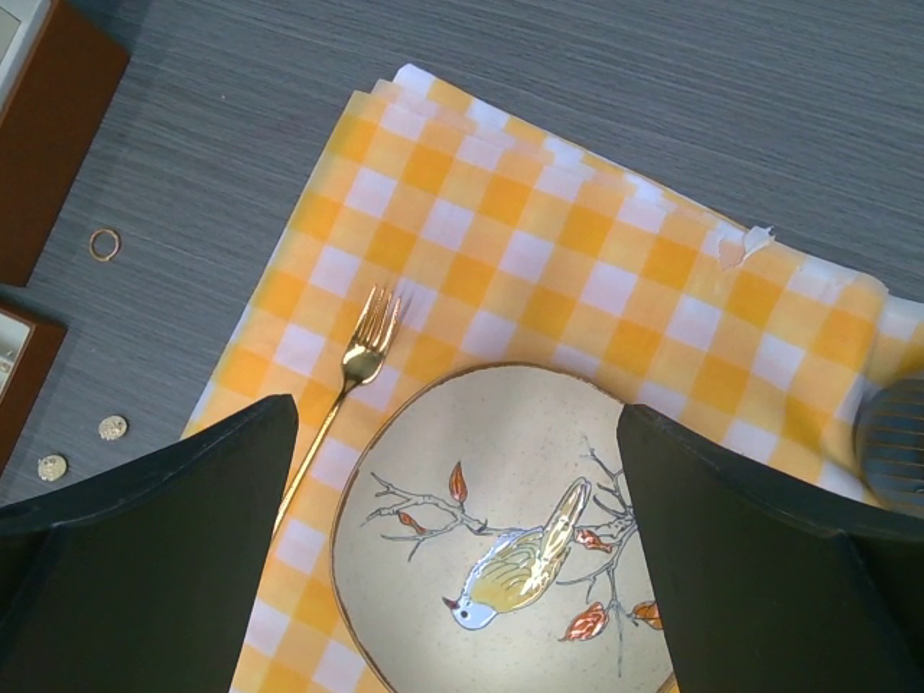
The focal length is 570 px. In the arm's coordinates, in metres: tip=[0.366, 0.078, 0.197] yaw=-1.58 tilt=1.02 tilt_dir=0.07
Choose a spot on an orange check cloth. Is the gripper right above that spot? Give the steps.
Orange check cloth: pixel (527, 249)
Spot straight below the gripper: (493, 419)
Offset right in the picture ≈ 0.019 m
Offset up in the picture ≈ 0.098 m
Picture right, in the arm's axes = (cos(yaw), sin(yaw)) = (cos(-1.58), sin(-1.58)) = (-0.009, -1.000)
Picture up, in the arm's axes = (-sin(yaw), cos(yaw)) = (1.000, -0.009)
Move = offset right × picture right + offset up × picture up = 0.019 × (-0.009, -1.000) + 0.098 × (1.000, -0.009) = (0.098, -0.020) m
Goal = tip + move = (0.366, 0.078) + (0.098, -0.020) = (0.464, 0.058) m
Distance to move = √(0.098² + (-0.020)²) = 0.100 m
Lined up (within 0.02 m)? 0.100 ≥ 0.02, so no
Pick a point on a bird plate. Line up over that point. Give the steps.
Bird plate: pixel (488, 559)
Spot straight below the gripper: (493, 419)
Offset right in the picture ≈ -0.002 m
Offset up in the picture ≈ -0.076 m
Picture right, in the arm's axes = (cos(yaw), sin(yaw)) = (cos(-1.58), sin(-1.58)) = (-0.009, -1.000)
Picture up, in the arm's axes = (-sin(yaw), cos(yaw)) = (1.000, -0.009)
Move = offset right × picture right + offset up × picture up = -0.002 × (-0.009, -1.000) + (-0.076) × (1.000, -0.009) = (-0.076, 0.003) m
Goal = tip + move = (0.366, 0.078) + (-0.076, 0.003) = (0.290, 0.081) m
Distance to move = √((-0.076)² + 0.003²) = 0.076 m
Lined up to begin with (within 0.02 m)? 0.076 ≥ 0.02, so no
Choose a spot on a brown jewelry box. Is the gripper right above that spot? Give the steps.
Brown jewelry box: pixel (33, 360)
Spot straight below the gripper: (493, 419)
Offset right in the picture ≈ -0.287 m
Offset up in the picture ≈ 0.032 m
Picture right, in the arm's axes = (cos(yaw), sin(yaw)) = (cos(-1.58), sin(-1.58)) = (-0.009, -1.000)
Picture up, in the arm's axes = (-sin(yaw), cos(yaw)) = (1.000, -0.009)
Move = offset right × picture right + offset up × picture up = -0.287 × (-0.009, -1.000) + 0.032 × (1.000, -0.009) = (0.035, 0.287) m
Goal = tip + move = (0.366, 0.078) + (0.035, 0.287) = (0.401, 0.365) m
Distance to move = √(0.035² + 0.287²) = 0.289 m
Lined up (within 0.02 m)? 0.289 ≥ 0.02, so no
